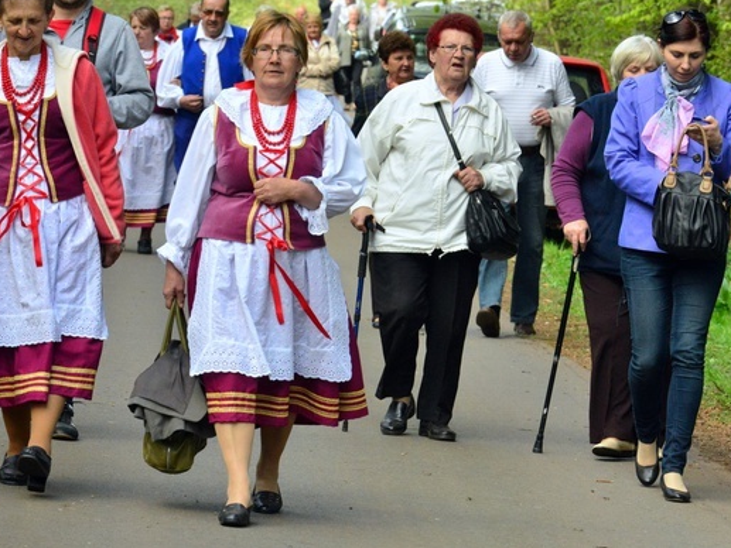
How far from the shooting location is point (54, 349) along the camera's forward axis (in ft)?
33.0

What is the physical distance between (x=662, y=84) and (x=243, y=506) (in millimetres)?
2883

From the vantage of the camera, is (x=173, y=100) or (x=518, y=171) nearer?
(x=518, y=171)

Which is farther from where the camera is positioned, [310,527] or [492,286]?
[492,286]

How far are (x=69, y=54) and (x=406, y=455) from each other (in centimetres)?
291

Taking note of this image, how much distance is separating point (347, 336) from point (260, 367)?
1.88 ft

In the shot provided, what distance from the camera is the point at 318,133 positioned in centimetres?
992

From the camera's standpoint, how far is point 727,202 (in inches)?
424

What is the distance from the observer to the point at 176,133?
67.7 feet

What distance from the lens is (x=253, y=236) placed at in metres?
9.71

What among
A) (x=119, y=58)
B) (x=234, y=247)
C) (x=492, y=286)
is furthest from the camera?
(x=492, y=286)

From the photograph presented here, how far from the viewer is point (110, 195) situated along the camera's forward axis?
1023 centimetres

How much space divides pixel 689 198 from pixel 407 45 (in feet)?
16.9

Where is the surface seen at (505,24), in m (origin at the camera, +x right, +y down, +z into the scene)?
(0.92, -1.64, 16.96)

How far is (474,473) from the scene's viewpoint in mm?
11555

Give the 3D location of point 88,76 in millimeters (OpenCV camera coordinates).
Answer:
(-1091, -777, 10193)

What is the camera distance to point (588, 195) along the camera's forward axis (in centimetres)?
1243

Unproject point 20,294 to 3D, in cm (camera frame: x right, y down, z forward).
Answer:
(-133, 8, 1000)

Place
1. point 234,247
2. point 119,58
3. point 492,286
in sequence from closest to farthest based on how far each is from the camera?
point 234,247
point 119,58
point 492,286

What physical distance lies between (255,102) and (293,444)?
2.79 meters

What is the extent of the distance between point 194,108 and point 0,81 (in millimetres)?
9957

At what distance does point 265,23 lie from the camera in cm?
968
